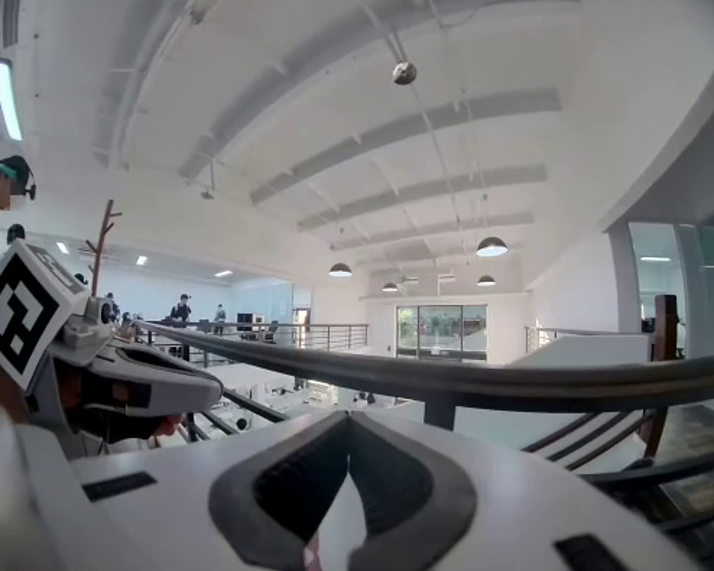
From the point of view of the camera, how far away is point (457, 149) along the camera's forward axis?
3.013 meters

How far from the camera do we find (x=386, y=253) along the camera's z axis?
652.5 cm

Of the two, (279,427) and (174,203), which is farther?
(174,203)

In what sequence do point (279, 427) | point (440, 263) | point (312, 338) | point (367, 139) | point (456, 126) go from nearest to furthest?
point (279, 427), point (456, 126), point (367, 139), point (312, 338), point (440, 263)

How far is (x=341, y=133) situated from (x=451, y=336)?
5268 mm

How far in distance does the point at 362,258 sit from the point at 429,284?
85.33 inches

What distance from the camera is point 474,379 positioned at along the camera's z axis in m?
0.343

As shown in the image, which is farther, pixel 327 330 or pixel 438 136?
pixel 327 330

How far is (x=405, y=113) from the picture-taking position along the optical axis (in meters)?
2.578

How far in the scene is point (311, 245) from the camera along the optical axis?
5815 millimetres

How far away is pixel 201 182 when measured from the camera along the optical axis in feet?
10.588

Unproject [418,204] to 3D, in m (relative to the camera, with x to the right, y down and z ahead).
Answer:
(1.333, -1.773, 4.546)

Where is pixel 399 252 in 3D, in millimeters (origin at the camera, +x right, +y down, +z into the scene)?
(1277, -1007, 6447)

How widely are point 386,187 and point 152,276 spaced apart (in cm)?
549.9

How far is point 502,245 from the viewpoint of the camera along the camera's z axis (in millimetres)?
3144

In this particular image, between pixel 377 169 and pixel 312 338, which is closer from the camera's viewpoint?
pixel 377 169

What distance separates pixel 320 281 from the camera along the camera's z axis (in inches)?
235.39

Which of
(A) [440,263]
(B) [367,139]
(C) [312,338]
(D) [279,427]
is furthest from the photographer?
(A) [440,263]

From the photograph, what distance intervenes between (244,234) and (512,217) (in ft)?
19.868

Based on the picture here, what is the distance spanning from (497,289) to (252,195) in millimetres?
6444

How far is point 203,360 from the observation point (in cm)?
371.8

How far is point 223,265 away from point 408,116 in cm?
425.6

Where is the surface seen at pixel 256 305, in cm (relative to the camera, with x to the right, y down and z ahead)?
(-262.4, 50.1, 531.8)
